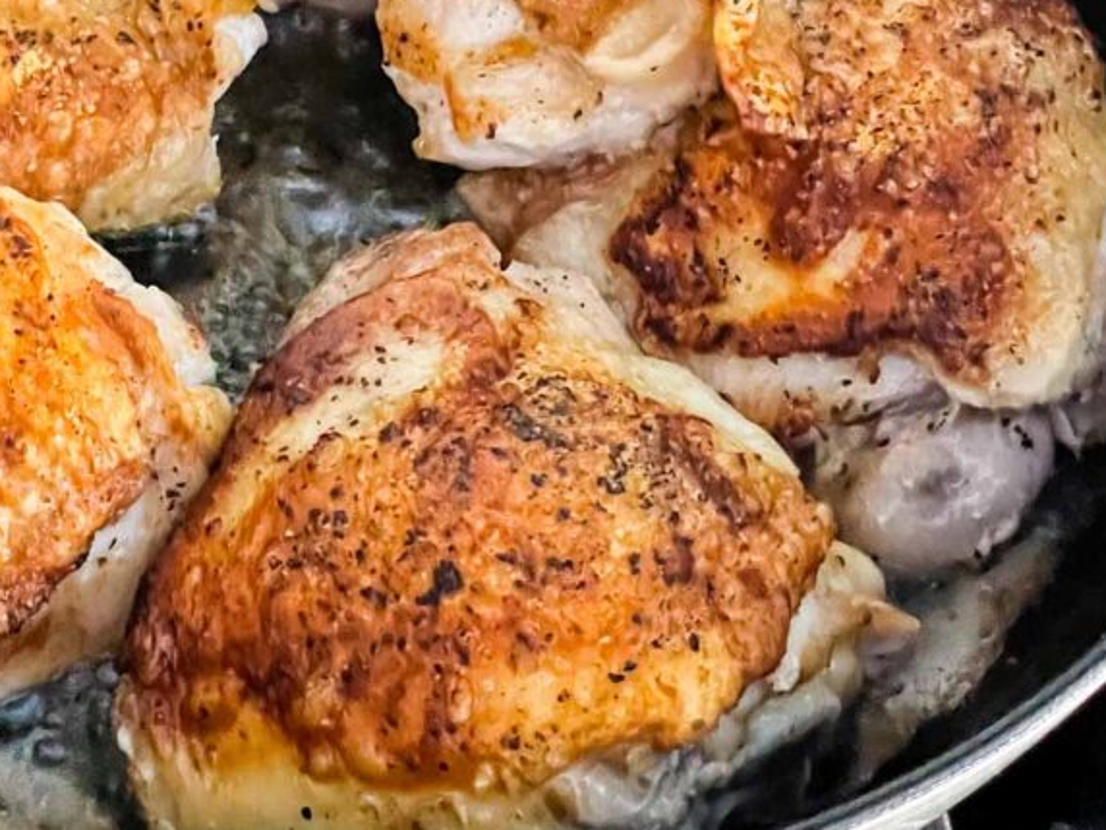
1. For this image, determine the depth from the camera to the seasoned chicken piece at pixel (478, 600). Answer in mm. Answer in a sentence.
From the lens, the seasoned chicken piece at pixel (478, 600) is about 405 mm away.
